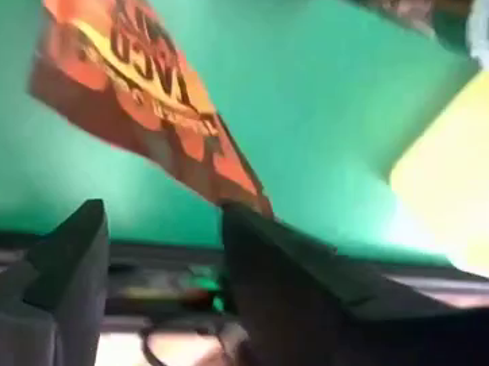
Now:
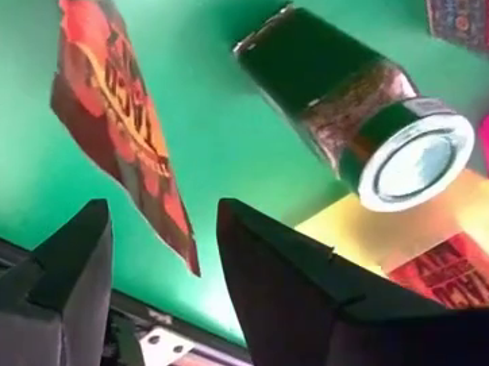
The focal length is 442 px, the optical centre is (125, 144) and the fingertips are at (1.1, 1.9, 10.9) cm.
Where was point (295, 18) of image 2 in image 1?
out of view
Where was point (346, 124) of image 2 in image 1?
out of view
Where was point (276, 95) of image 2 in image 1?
out of view
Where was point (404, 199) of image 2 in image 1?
out of view
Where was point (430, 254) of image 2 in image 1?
out of view
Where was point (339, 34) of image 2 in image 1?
out of view
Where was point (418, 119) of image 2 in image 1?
out of view
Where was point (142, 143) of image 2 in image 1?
[175, 105]
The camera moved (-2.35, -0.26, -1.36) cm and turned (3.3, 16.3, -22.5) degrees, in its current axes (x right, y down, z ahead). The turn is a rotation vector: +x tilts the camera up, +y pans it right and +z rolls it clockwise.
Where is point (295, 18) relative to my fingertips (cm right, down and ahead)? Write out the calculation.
Same point in image 1: out of view, so can't triangulate
Depth ≈ 22.0 cm
Right of the camera = (x - centre x) · depth / focal length = (295 - 125) · 22.0 / 442 = 8.5 cm
Down from the camera = (y - centre y) · depth / focal length = (18 - 144) · 22.0 / 442 = -6.3 cm
From the fingertips = (right, down, depth) - fingertips = (8.5, -6.3, 22.0) - (1.1, 1.9, 10.9) = (7.4, -8.2, 11.1) cm
Would closing now pinch that exact spot? no
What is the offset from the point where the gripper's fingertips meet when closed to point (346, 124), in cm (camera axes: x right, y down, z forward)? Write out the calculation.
Same point in image 1: out of view, so can't triangulate
Depth ≈ 16.3 cm
Right of the camera = (x - centre x) · depth / focal length = (346 - 125) · 16.3 / 442 = 8.2 cm
Down from the camera = (y - centre y) · depth / focal length = (124 - 144) · 16.3 / 442 = -0.7 cm
From the fingertips = (right, down, depth) - fingertips = (8.2, -0.7, 16.3) - (1.1, 1.9, 10.9) = (7.1, -2.6, 5.4) cm
Would closing now pinch that exact spot? no
